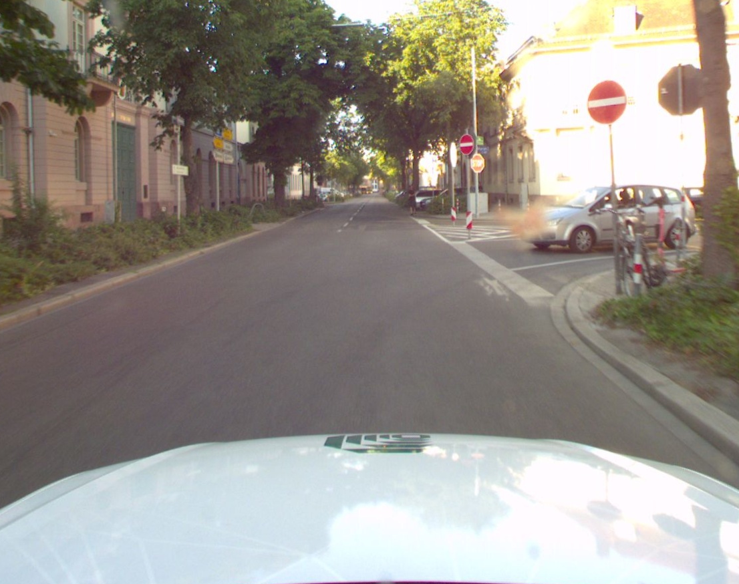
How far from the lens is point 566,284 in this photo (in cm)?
971

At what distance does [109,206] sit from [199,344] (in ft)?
54.7

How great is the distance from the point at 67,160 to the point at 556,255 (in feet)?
58.0

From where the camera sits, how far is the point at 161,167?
3260 centimetres

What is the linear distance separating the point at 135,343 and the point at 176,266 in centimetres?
789

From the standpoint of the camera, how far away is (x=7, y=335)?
306 inches

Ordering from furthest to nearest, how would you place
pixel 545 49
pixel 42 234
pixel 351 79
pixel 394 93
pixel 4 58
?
pixel 394 93 → pixel 351 79 → pixel 545 49 → pixel 42 234 → pixel 4 58

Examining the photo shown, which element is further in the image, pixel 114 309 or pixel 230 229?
pixel 230 229

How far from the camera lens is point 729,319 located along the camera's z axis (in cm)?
540

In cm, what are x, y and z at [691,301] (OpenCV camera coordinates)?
(308, 7, 631)

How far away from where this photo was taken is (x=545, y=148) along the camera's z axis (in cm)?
3286

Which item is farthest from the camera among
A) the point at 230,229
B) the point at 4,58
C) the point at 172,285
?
the point at 230,229

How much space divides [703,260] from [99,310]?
7642mm

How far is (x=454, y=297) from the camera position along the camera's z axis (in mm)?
8878

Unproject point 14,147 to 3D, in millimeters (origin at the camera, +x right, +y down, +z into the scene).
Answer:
(-11539, -4626, 20516)

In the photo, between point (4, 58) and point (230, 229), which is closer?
point (4, 58)

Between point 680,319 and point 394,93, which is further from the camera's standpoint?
point 394,93

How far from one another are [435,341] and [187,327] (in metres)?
3.01

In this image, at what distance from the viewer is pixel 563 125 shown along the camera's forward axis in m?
32.1

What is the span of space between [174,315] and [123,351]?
75.7 inches

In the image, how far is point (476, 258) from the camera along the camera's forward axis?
13447 millimetres

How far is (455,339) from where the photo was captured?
6.46 meters

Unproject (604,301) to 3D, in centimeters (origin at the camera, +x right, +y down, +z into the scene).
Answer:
(273, 9, 765)
